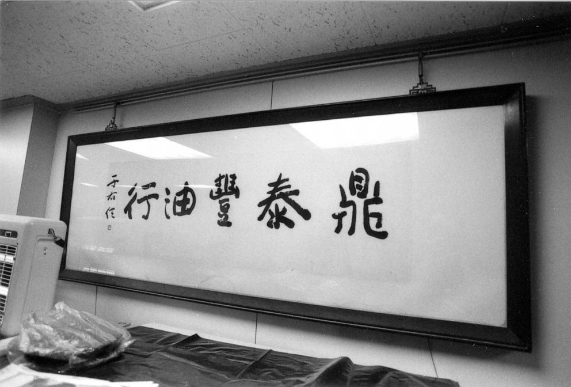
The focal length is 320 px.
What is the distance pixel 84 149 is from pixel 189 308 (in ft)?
4.41

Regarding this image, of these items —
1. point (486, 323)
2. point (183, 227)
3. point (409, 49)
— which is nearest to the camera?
point (486, 323)

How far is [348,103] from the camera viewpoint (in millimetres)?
1434

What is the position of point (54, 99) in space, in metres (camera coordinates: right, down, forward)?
(-1.64, -0.67, 2.27)

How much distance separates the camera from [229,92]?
6.04 feet

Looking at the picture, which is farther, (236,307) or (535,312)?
(236,307)

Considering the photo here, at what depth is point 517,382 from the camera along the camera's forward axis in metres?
1.16

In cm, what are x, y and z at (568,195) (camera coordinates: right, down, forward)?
(105, 1, 117)

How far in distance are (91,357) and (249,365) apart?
1.85ft

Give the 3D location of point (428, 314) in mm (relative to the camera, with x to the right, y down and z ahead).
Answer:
(551, 467, 1227)

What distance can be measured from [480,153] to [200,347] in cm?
142

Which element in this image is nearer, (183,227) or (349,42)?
(349,42)

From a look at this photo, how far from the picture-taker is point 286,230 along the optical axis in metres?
1.50

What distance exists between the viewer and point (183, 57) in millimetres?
1636

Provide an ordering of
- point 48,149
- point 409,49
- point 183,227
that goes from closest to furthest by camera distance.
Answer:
point 409,49 → point 183,227 → point 48,149

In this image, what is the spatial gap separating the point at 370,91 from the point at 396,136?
0.29 m

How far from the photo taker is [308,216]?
1.46 metres

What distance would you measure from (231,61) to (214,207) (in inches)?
30.2

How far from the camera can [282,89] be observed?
1.70 meters

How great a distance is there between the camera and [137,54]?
1625mm

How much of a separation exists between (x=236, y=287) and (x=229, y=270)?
9 centimetres

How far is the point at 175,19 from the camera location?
4.41ft

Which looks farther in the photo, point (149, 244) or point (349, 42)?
point (149, 244)
